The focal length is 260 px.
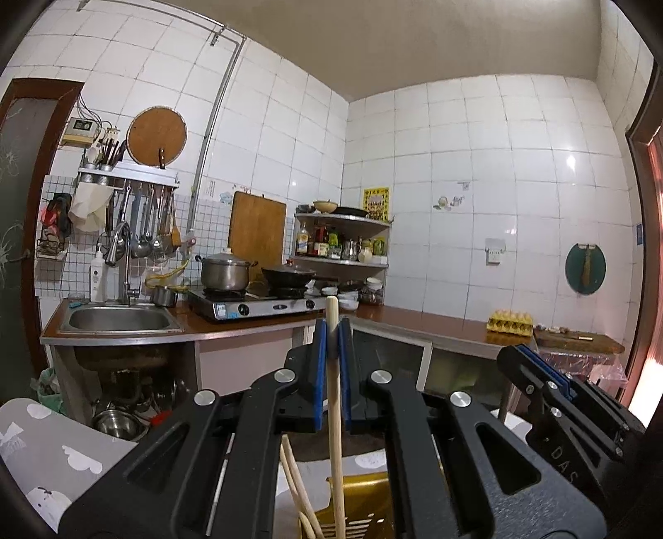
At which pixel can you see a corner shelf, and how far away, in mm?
(343, 244), 1923 mm

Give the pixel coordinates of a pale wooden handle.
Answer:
[336,435]

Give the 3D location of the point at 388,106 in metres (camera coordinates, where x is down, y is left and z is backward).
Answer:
(-1.467, -0.534, -2.022)

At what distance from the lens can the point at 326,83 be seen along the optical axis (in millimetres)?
2005

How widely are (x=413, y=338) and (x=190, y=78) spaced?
2020 mm

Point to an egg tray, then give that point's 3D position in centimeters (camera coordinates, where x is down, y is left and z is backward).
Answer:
(510, 321), at (31.4, -99.3, -114.3)

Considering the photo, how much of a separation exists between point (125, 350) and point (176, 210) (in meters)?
0.824

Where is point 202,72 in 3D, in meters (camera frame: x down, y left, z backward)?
(-1.238, 0.830, -1.147)

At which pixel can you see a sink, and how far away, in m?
[118, 319], 0.736 m

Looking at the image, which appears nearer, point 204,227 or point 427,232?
point 204,227

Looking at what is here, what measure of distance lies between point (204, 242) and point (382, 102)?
6.571ft

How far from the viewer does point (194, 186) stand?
4.183 ft

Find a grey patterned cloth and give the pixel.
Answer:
(54, 452)

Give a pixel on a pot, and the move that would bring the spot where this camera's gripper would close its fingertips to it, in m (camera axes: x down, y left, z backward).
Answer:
(226, 273), offset (0.008, 0.480, -0.975)

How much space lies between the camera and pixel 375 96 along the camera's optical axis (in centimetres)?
212.5

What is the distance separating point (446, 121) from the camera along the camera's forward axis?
1684 millimetres

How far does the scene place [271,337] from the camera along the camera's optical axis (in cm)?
116.0

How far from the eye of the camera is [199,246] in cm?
134.5

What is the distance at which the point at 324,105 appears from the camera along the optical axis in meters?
2.049

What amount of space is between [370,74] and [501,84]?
1.147 m

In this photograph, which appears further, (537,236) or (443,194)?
(443,194)

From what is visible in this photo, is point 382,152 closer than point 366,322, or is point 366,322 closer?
point 366,322

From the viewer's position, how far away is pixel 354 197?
7.306ft
